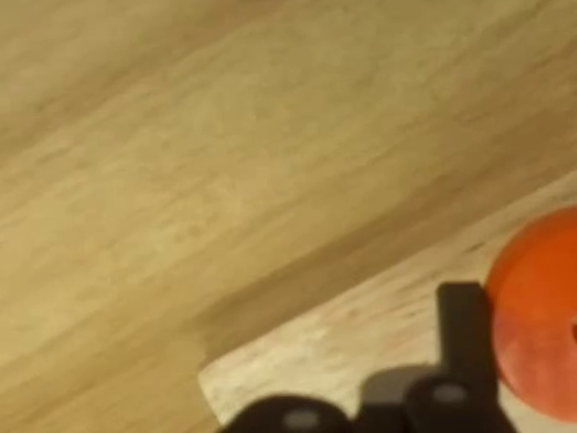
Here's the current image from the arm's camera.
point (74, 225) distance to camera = 0.210 m
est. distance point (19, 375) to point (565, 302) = 0.120 m
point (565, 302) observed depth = 0.153 m
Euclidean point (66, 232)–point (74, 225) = 0.002 m
